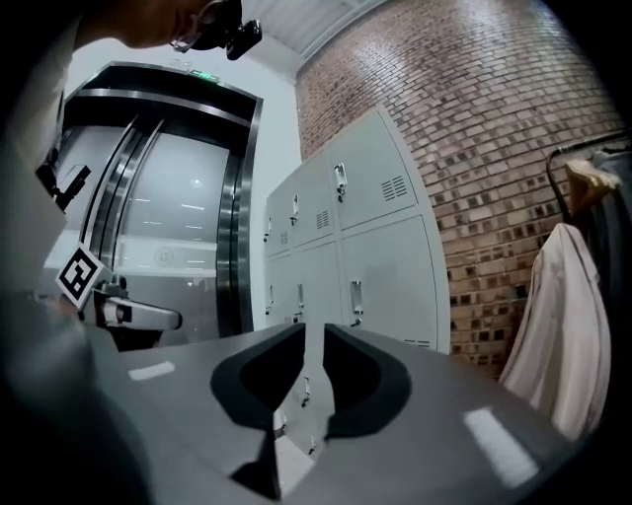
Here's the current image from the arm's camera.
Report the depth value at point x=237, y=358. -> 0.052 metres
